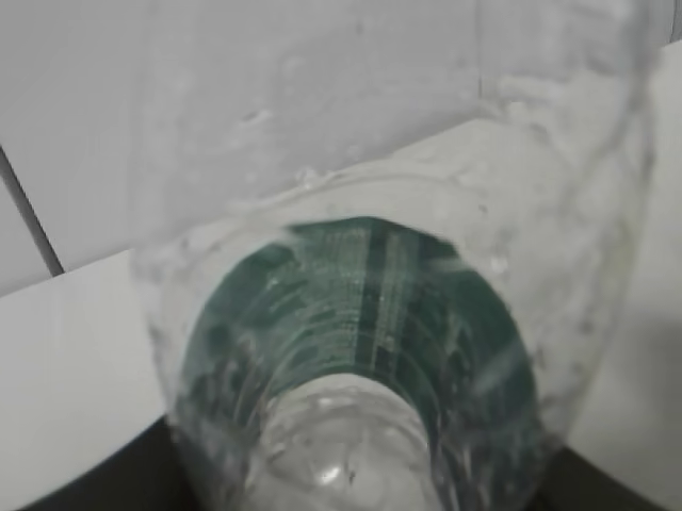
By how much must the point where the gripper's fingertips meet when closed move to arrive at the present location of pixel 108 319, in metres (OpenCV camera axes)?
(-0.141, 0.017, 0.193)

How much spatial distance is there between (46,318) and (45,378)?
5.8 cm

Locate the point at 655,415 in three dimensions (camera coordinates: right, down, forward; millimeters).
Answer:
(125, 70, 209)

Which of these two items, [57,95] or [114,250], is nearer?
[57,95]

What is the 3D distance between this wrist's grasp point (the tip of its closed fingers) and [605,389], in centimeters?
15.4

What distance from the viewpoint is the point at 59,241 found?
36.0 centimetres

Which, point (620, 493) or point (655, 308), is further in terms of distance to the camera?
point (655, 308)

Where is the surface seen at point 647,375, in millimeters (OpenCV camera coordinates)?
(131, 59, 227)

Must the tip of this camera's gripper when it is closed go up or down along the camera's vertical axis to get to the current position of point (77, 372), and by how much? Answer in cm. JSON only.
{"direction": "down", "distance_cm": 3.9}

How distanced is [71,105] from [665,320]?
35.1cm

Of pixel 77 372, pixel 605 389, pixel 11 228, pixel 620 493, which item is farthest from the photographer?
pixel 11 228

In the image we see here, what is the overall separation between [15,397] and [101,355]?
0.142ft

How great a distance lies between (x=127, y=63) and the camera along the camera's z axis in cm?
33.1

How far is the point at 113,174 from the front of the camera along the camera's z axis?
0.358m

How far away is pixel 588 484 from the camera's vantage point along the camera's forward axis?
0.236ft

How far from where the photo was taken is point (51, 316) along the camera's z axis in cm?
32.5

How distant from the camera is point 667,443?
199 millimetres

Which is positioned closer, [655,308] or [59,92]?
[655,308]

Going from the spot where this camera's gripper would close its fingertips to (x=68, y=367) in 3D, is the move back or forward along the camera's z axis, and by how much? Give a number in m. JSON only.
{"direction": "forward", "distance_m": 0.162}

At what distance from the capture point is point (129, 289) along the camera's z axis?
33.9 centimetres

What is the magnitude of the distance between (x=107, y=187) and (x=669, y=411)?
1.123 ft

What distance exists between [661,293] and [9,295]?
1.287 feet

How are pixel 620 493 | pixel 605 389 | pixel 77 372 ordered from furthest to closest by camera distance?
pixel 77 372 > pixel 605 389 > pixel 620 493

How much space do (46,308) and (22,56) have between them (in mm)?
151

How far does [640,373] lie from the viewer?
22.8 centimetres

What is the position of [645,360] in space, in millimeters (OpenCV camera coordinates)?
(134, 54, 234)

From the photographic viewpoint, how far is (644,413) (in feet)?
0.692
